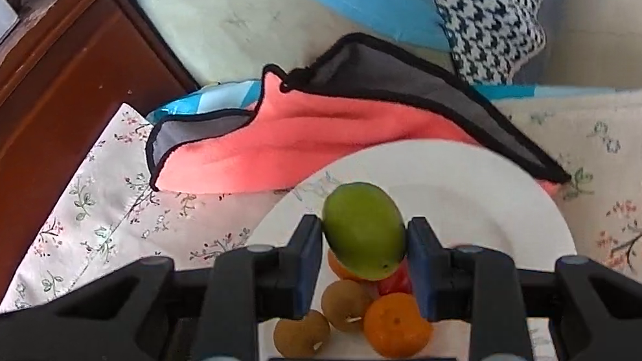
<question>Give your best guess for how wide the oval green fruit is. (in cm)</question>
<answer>2.3 cm</answer>
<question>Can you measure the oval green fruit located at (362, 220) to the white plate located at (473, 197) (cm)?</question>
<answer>13.9 cm</answer>
